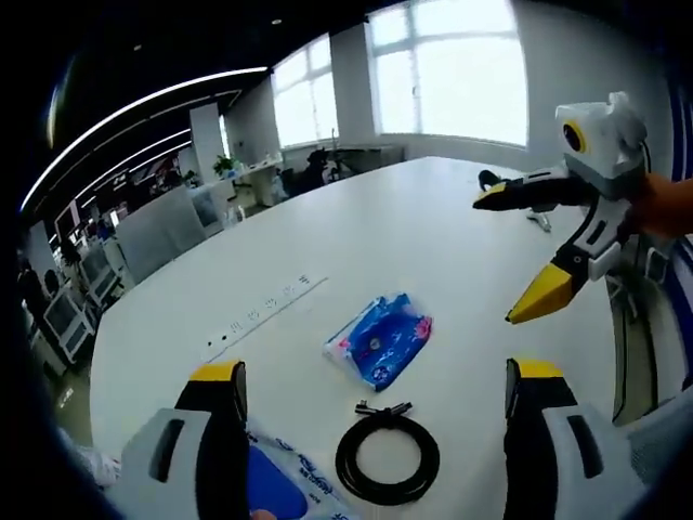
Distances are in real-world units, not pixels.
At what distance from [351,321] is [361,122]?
110.02 inches

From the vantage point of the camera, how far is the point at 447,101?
1736 mm

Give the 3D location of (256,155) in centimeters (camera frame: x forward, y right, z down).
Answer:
(436.6, -257.8, -256.7)

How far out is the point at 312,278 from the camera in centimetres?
45.5

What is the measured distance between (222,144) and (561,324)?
20.227 ft

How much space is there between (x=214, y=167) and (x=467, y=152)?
135.10 inches

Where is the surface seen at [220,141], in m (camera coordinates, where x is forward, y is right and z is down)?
(3.995, -3.511, -2.985)

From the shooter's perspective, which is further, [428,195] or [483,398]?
[428,195]

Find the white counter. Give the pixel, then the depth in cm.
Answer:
[433, 249], 50.3 cm

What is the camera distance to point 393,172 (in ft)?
3.944

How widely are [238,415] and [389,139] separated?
9.040 feet

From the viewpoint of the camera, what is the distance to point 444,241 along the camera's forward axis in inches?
20.82

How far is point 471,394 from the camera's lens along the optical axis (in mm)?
227

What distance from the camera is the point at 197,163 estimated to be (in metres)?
3.825

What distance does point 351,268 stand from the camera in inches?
18.70

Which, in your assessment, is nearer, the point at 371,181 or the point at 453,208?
the point at 453,208

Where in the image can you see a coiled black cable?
(387, 457)

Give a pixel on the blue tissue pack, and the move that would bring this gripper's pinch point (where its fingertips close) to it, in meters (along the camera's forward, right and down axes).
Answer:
[379,339], offset (0.175, 0.018, 0.047)

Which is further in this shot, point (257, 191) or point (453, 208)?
point (257, 191)

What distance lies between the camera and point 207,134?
3650mm
